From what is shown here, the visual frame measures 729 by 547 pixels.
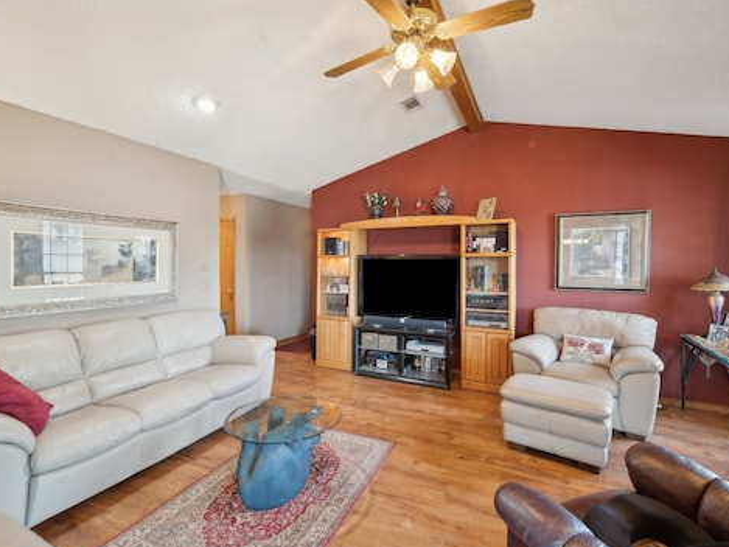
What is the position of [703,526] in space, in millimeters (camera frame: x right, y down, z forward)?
(1191, 884, 1196)

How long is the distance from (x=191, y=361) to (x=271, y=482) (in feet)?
5.20

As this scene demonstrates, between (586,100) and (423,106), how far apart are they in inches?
56.7

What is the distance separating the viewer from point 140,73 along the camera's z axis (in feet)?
7.88

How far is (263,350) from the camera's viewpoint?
3.27m

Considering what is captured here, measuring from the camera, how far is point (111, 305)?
117 inches

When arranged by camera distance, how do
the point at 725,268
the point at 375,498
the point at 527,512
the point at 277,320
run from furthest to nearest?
the point at 277,320
the point at 725,268
the point at 375,498
the point at 527,512

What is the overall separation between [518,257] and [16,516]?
4205 millimetres

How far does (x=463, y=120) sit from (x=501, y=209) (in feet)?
3.55

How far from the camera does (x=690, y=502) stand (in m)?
1.25

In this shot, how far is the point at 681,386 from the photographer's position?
316 centimetres

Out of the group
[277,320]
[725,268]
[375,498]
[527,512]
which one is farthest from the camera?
[277,320]

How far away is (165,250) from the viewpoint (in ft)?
11.2

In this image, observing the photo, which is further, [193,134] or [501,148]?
[501,148]

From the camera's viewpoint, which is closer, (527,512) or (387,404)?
(527,512)

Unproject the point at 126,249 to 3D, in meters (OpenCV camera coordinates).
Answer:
(-2.03, -0.21, 3.11)

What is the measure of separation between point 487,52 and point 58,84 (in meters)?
2.93

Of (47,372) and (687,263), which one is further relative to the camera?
(687,263)

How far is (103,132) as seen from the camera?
296 cm

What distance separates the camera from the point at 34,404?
6.51 ft

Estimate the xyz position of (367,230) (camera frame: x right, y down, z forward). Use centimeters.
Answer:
(6, -58, 470)

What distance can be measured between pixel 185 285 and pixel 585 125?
4.35 m

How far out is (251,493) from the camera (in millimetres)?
1975
